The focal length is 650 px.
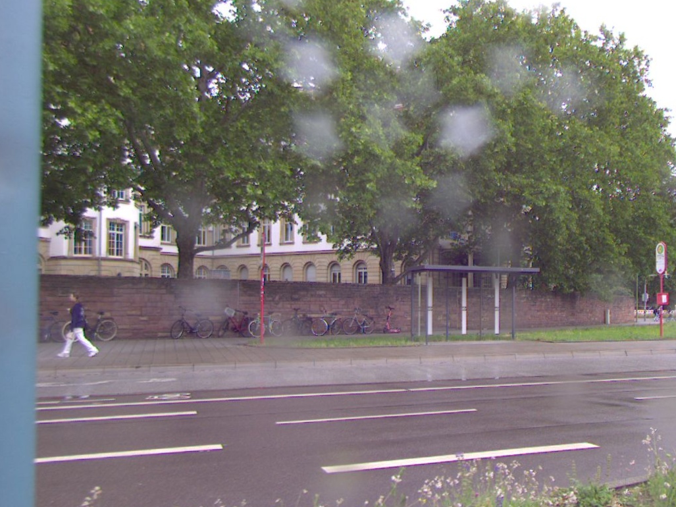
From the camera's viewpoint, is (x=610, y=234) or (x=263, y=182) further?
(x=610, y=234)

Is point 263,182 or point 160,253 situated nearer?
point 263,182

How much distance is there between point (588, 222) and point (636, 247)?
5.38m

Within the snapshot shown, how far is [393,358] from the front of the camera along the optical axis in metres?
17.5

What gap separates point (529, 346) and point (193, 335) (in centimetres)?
1191

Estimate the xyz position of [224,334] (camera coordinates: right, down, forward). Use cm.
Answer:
(-420, 291, 2480)

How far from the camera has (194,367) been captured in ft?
53.2

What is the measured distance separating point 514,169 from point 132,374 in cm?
2134

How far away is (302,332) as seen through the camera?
2383 centimetres

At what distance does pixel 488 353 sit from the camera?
18.4 m

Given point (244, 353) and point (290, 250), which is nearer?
point (244, 353)

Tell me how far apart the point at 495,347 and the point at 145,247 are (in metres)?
45.7

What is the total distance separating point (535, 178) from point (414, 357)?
15171mm

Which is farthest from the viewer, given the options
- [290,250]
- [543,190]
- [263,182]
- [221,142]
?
[290,250]

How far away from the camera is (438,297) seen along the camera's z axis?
33.7 m

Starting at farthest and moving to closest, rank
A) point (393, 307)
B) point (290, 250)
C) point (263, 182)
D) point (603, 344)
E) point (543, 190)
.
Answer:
point (290, 250)
point (393, 307)
point (543, 190)
point (263, 182)
point (603, 344)

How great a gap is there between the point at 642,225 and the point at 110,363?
1497 inches

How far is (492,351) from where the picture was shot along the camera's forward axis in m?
18.4

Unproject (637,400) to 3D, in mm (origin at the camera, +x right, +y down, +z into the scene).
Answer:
(4601, 2176, 9459)

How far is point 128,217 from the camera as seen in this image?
53.3 m

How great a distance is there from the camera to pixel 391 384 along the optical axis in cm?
1255

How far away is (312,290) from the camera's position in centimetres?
2877

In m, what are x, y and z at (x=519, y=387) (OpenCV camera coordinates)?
(3.31, 2.36, 11.53)
